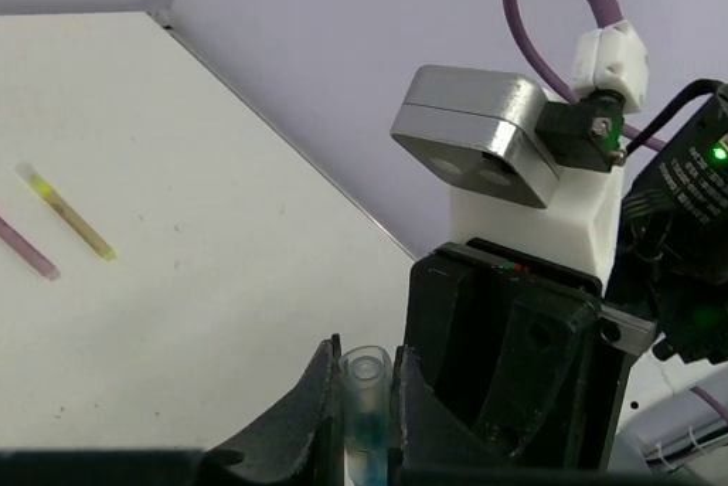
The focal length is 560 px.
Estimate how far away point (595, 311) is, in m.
0.160
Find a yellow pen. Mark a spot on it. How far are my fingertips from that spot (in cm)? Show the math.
Where the fingertips would meet: at (376, 357), depth ≈ 14.9 cm
Yellow pen: at (43, 189), depth ≈ 50.7 cm
Forward = object depth - fingertip depth = 50.7 - 14.9 = 35.8 cm
Right of the fingertips ≈ -32.2 cm
Down from the fingertips ≈ -11.2 cm
Straight-line distance = sqrt(forward^2 + right^2 + down^2) = sqrt(35.8^2 + (-32.2)^2 + (-11.2)^2) = 49.4 cm
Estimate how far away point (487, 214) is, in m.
0.184
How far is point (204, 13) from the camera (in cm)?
82.5
